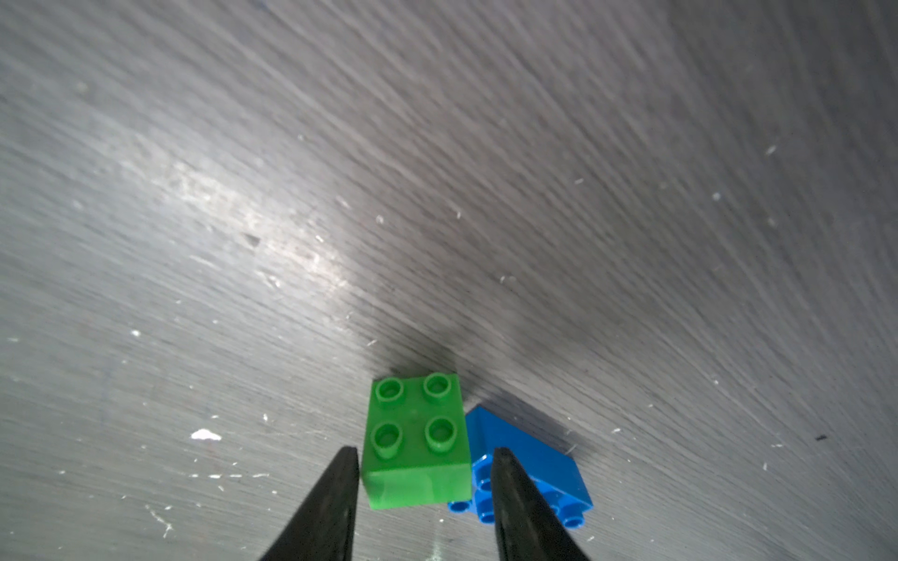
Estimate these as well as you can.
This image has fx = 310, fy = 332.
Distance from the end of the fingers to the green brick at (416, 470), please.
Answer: Approx. 1.0 cm
